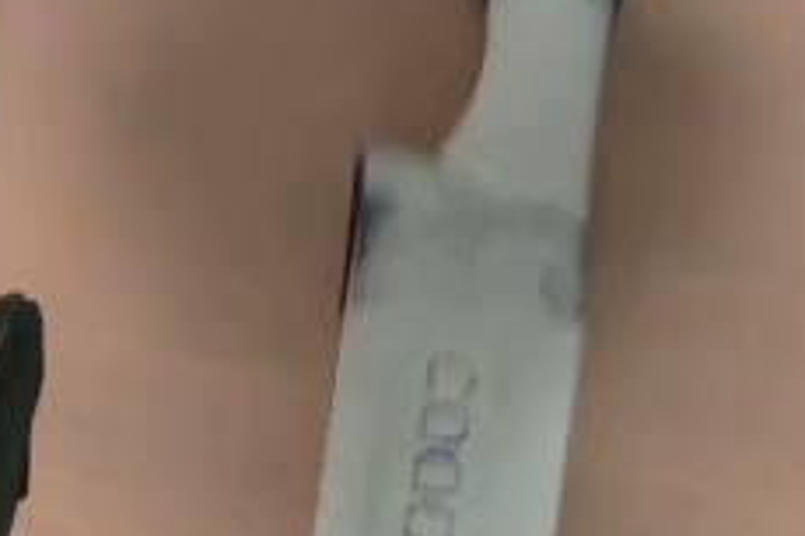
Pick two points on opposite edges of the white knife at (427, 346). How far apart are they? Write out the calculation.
Actual span ≈ 4.2 cm
Edges: (343, 335), (579, 366)
Span in the image = sqrt((579 - 343)^2 + (366 - 335)^2) = 238 px
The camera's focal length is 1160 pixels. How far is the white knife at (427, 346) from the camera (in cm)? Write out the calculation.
Depth = focal length * actual span / span in the image = 1160 * 4.2 / 238 = 20.5 cm
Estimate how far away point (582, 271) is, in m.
0.208
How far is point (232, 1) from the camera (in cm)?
22.1
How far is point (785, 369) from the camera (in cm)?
21.5
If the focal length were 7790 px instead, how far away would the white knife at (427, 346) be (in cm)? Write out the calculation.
Depth = focal length * actual span / span in the image = 7790 * 4.2 / 238 = 137.5 cm
